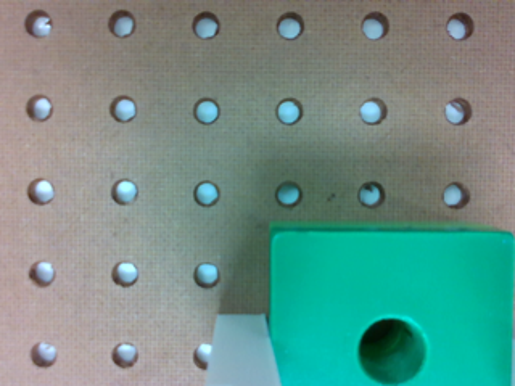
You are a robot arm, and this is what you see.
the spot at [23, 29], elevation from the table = 0 centimetres
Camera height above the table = 14 centimetres
